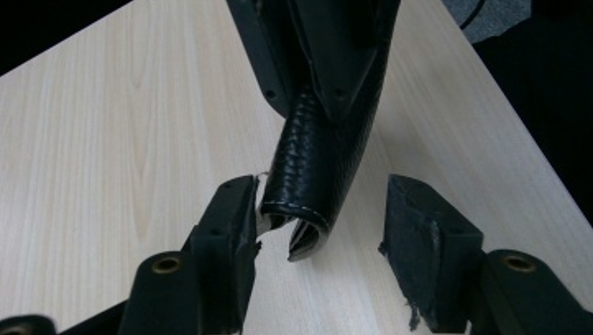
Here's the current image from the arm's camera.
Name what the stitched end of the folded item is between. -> The two lower black gripper fingers
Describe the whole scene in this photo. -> A folded black item with a textured, leather-like surface and stitching along its end is held above a pale wood-grain table by dark gripper parts at the top. Two more black gripper fingers with worn, ragged pads reach in from the bottom, on either side of its lower end. Dark areas fill the upper left corner and the right edge, with a bit of grey carpet and a cable at the upper right.
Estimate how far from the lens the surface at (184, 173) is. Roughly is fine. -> Depth: 26 centimeters.
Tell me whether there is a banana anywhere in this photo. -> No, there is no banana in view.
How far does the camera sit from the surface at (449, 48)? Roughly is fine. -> It's about 24 centimeters away.
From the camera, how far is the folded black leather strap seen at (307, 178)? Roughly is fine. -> Estimated at 10 centimeters.
